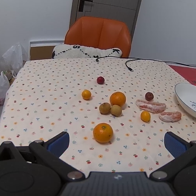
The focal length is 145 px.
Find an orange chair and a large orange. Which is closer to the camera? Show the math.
Orange chair: pixel (97, 33), depth ≈ 99.8 cm
Large orange: pixel (103, 132), depth ≈ 26.1 cm
Compare the depths: 26.1 < 99.8
Closer: large orange
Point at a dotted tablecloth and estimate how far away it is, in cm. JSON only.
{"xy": [44, 89], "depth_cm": 37.8}
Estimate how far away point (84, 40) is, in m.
0.986
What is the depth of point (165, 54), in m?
1.405
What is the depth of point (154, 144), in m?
0.294
